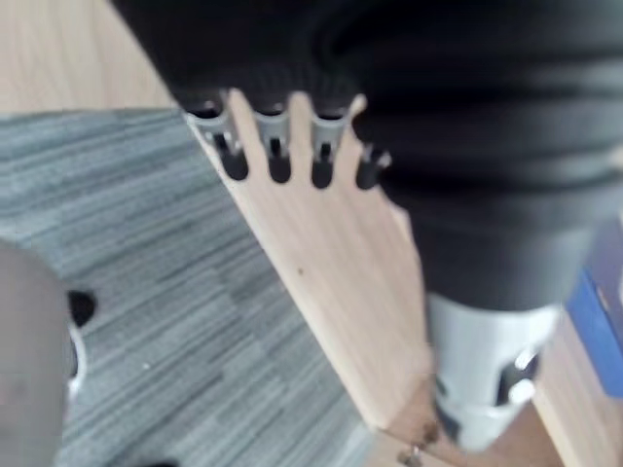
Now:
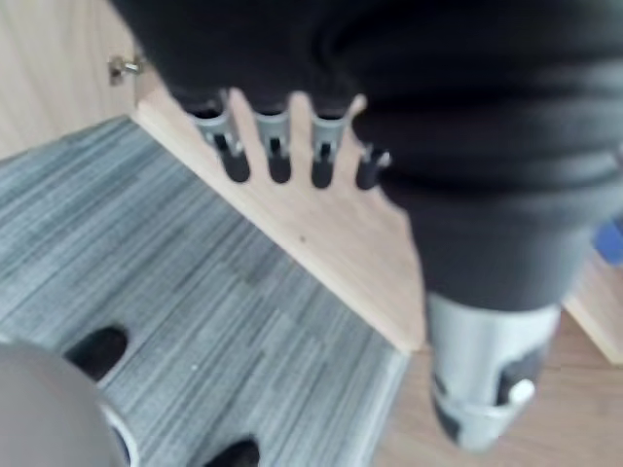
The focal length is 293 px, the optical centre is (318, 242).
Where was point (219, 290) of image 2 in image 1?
[201, 295]
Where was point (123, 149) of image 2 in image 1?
[164, 137]
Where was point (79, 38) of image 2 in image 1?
hidden
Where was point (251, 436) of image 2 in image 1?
[176, 463]
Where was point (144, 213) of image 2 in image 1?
[159, 199]
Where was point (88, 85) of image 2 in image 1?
[150, 71]
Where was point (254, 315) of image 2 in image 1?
[227, 333]
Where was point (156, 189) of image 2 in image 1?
[179, 181]
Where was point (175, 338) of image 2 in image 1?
[140, 329]
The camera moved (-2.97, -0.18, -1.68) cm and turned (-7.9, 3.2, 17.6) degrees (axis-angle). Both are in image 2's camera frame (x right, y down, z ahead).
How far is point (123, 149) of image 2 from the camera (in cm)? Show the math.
Match in image 1: (164, 137)
Lens distortion: small
Without the rotation = (164, 137) rotated by (7.9, -3.2, -17.6) degrees = (101, 145)
Disparity in x = 101 − 123 = -22 px
Pixels from centre = 101 − 318 = -217 px
Depth = (focal length × move right − pixels from centre × move ahead) / disparity = (293 × (-2.97) − (-217) × (-1.68)) / (-22) = (-870.21 − 364.56) / (-22) = -1234.77 / (-22) = 56.1 cm
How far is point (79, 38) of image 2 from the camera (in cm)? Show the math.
Match in image 1: hidden, so can't triangulate
Estimated depth ≈ 34.5 cm
